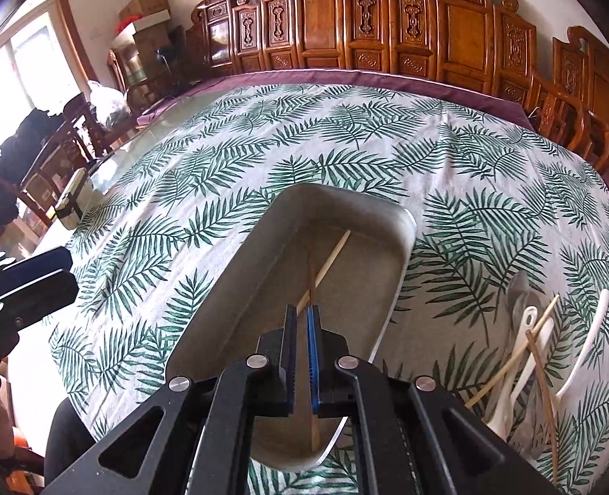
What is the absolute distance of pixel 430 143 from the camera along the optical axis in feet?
1.082

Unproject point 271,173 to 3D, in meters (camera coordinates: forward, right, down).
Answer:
(0.329, -0.045, -0.102)

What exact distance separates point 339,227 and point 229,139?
0.308 meters

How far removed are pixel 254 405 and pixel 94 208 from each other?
1.884 feet

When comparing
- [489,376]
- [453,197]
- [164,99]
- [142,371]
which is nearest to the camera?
[489,376]

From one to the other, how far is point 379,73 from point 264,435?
4.048ft

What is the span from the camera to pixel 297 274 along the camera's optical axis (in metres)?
0.230

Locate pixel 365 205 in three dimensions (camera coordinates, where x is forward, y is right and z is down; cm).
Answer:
(21.1, 5.3, -3.6)

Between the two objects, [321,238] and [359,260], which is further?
[321,238]

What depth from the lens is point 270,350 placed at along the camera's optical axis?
0.088 meters

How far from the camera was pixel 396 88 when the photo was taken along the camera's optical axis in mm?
753

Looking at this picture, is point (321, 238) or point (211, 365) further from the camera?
point (321, 238)

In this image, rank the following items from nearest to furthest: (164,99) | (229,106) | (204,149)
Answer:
1. (204,149)
2. (229,106)
3. (164,99)

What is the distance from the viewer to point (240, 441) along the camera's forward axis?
46 millimetres

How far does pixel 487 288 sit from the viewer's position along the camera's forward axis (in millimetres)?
189

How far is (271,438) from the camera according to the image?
0.146m

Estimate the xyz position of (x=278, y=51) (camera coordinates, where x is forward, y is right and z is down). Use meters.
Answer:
(1.058, -0.141, -1.093)

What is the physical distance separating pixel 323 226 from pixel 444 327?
151mm

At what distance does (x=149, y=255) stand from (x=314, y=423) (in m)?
0.273

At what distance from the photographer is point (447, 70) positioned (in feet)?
2.474

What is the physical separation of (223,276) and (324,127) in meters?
0.324

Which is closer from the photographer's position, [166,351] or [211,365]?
[211,365]

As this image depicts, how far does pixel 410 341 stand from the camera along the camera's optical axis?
0.586ft
